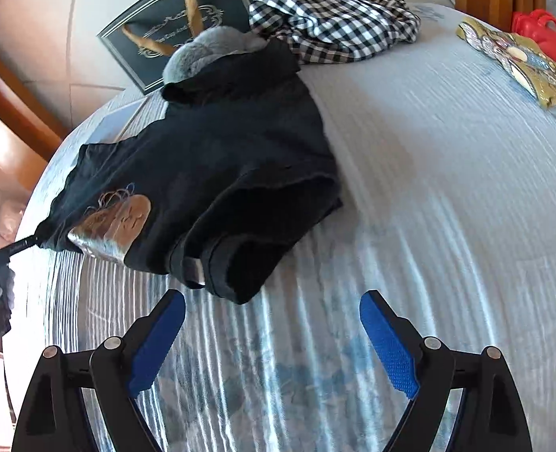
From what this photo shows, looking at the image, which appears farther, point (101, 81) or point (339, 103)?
point (101, 81)

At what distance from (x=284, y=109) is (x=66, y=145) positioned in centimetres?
71.4

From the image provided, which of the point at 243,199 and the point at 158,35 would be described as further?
the point at 158,35

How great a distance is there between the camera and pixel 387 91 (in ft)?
0.679

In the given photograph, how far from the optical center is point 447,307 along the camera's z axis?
0.120 meters

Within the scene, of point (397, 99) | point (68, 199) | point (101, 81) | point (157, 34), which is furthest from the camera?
point (101, 81)

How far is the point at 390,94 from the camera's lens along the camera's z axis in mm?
204

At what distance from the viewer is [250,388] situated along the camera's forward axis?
134 mm

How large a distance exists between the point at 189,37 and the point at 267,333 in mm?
419

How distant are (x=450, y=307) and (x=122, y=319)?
261 millimetres

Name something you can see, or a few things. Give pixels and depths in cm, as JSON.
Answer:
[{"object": "checked garment", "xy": [332, 21], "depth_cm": 22.0}]

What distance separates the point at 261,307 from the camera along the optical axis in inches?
6.16

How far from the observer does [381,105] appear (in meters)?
0.201

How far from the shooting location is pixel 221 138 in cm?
21.5

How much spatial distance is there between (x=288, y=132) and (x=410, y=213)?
0.112 metres

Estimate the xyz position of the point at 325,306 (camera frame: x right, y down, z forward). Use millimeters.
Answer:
(30, 50, 145)

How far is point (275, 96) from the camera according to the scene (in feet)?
0.711

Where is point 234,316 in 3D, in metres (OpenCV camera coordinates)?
(-0.030, 0.062, 0.159)
